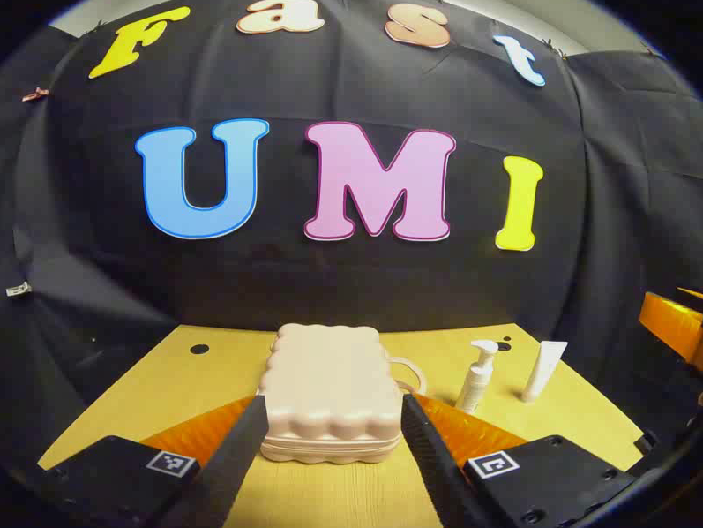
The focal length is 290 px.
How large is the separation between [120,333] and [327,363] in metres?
0.759

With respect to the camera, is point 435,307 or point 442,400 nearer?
point 442,400

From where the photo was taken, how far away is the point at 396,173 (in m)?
0.627

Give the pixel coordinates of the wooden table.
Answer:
(319, 512)

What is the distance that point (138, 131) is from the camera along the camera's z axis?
1.618ft

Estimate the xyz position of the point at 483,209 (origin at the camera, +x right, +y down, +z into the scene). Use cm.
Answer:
(35.1, -16.4, 68.9)

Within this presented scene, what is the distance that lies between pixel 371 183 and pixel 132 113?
26.67 inches

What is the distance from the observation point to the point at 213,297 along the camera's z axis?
72.1cm

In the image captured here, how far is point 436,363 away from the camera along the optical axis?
26.97 inches

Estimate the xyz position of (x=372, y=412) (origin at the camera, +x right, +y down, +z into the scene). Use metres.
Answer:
(0.029, 0.218, 0.325)

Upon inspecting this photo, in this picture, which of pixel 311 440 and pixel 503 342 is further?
pixel 503 342

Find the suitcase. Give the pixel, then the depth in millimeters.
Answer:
[330,393], 359 millimeters

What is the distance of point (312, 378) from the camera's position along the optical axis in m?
0.391

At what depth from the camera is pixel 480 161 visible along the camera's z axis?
2.111ft

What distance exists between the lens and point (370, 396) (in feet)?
1.169

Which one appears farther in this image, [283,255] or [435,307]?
[435,307]

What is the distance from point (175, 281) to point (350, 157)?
1.918 feet

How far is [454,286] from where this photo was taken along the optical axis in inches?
30.34

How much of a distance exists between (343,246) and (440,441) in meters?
0.608
